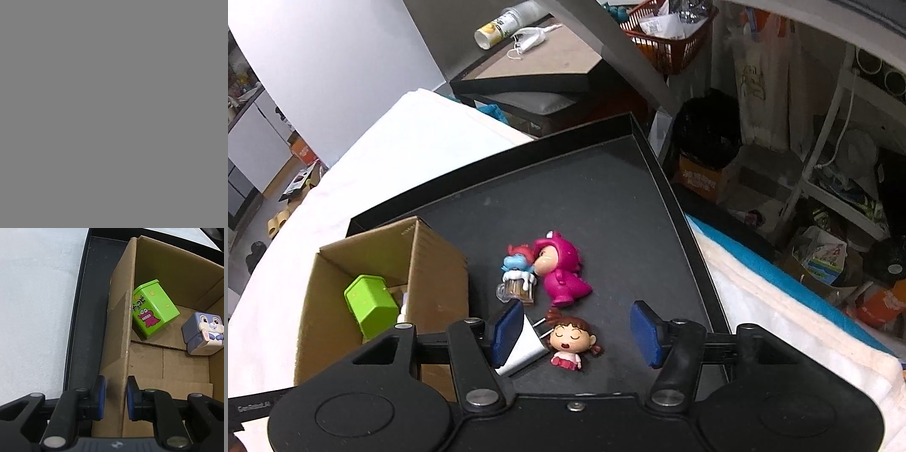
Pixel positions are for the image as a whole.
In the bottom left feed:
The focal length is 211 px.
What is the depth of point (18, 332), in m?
0.23
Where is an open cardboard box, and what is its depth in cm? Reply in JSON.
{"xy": [185, 276], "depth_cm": 23.7}
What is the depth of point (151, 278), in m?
0.24
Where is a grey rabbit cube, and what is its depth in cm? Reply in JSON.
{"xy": [204, 333], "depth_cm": 23.0}
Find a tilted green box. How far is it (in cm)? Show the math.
Position in the image: (154, 311)
Opposite edges: (137, 287), (163, 326)
Size in the image = sqrt((163 - 137)^2 + (326 - 287)^2) = 47 px
Real size: about 5.0 cm
Distance = focal length * real size / size in the image = 211 * 5.0 / 47 = 22.4 cm
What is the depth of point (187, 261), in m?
0.22
